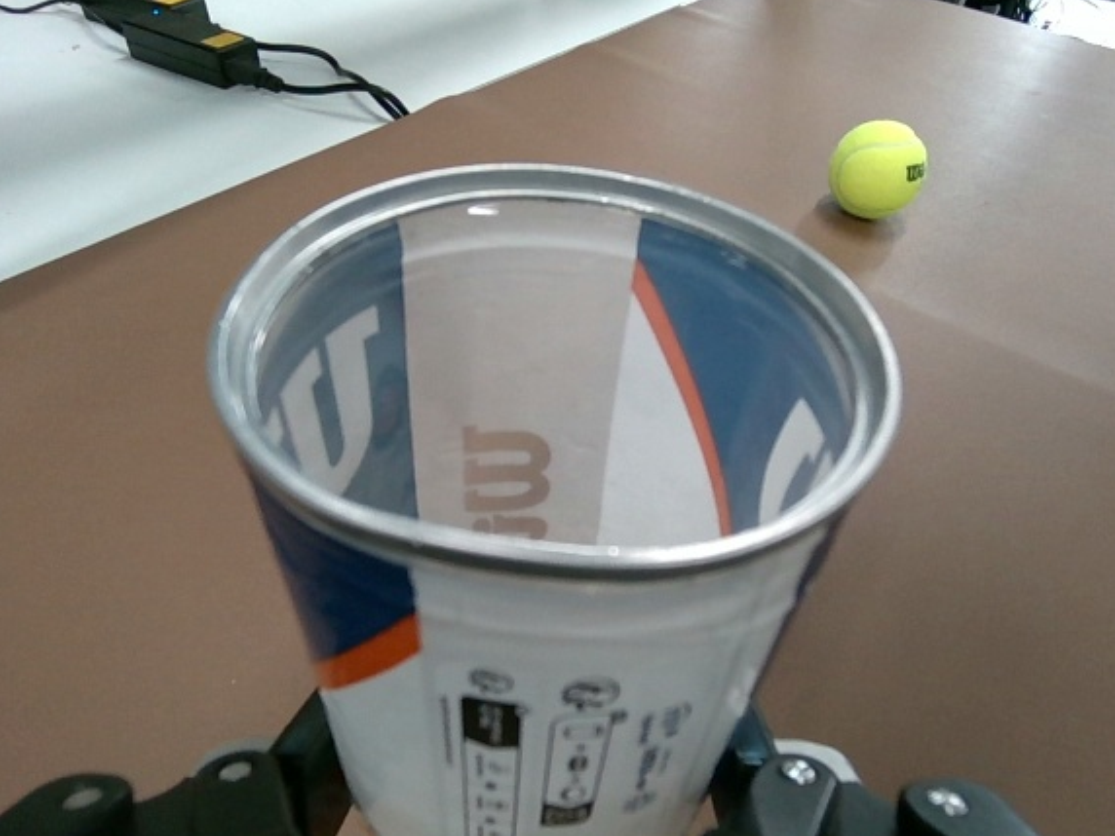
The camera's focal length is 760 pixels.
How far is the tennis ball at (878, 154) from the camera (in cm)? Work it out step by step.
True size ≈ 6.6 cm
Edge pixels: (878, 121), (878, 217)
Size in pixels = 217 - 121 = 96 px
Depth = focal length · true size / size in pixels = 760 · 6.6 / 96 = 52.2 cm
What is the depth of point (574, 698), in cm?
8.4
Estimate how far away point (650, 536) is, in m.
0.161
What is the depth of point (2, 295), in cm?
40.1
